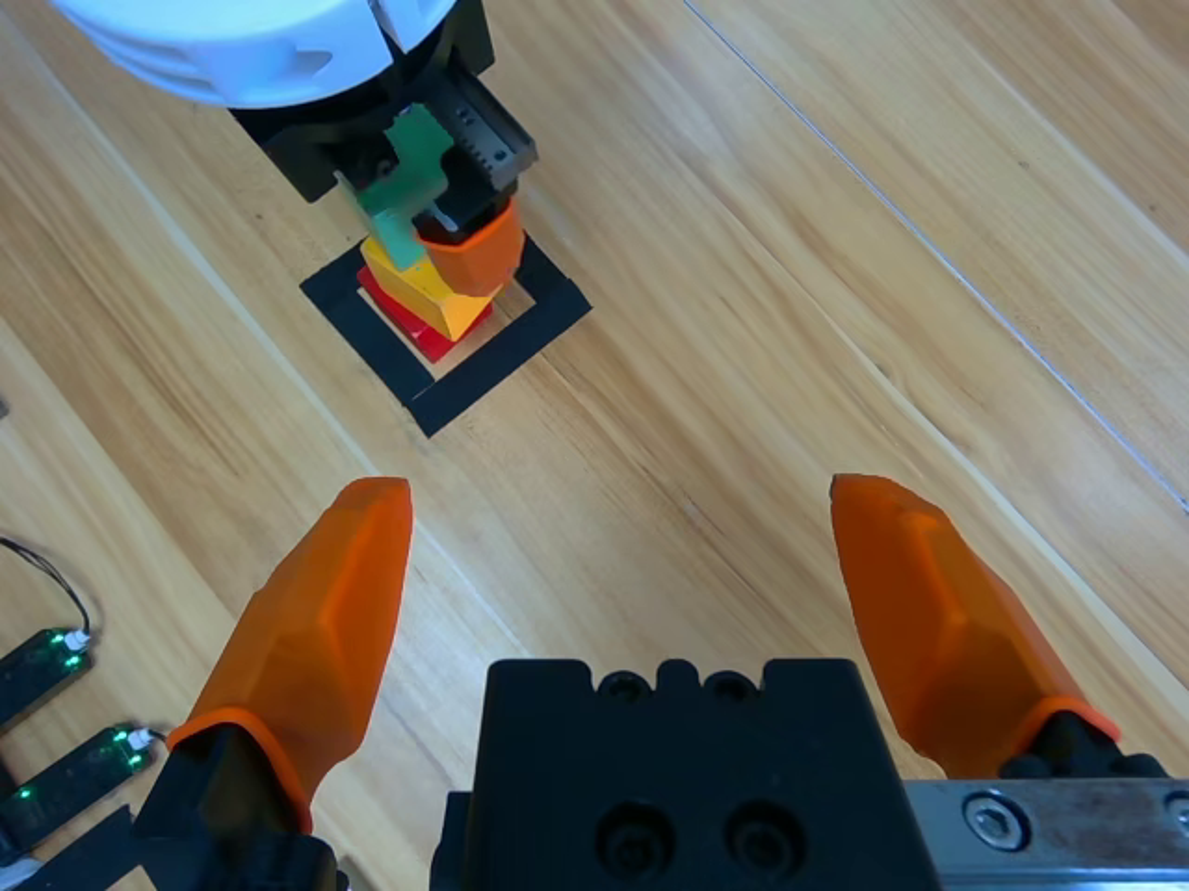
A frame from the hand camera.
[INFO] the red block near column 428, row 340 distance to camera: 35.2 cm
